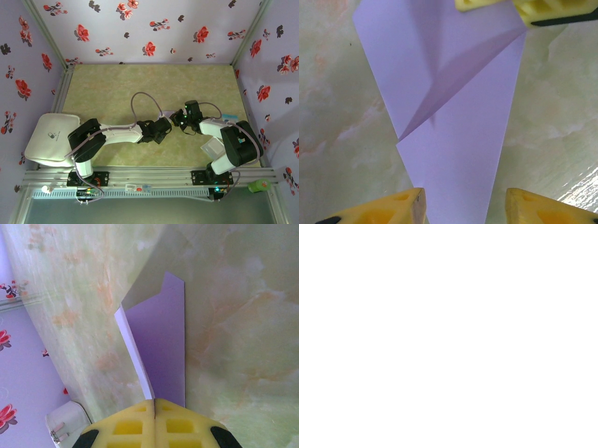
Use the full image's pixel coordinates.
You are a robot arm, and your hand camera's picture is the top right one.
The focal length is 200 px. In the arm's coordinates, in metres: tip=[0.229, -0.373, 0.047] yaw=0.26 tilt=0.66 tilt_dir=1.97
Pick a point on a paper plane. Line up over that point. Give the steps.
Paper plane: at (452, 127)
Where the gripper would land: (470, 177)
Offset right in the image ~ -0.011 m
Offset up in the image ~ 0.031 m
Image right, in the arm's axes = (cos(yaw), sin(yaw)) = (cos(0.26), sin(0.26)) = (0.966, 0.257)
Image up, in the arm's axes = (-sin(yaw), cos(yaw)) = (-0.257, 0.966)
Move = offset right * image right + offset up * image up = -0.011 * (0.966, 0.257) + 0.031 * (-0.257, 0.966) = (-0.019, 0.027) m
New position = tip + move = (0.229, -0.373) + (-0.019, 0.027) = (0.210, -0.346) m
Distance to move = sqrt((-0.019)**2 + 0.027**2) = 0.033 m
Lined up already (within 0.02 m)? 0.033 >= 0.02, so no
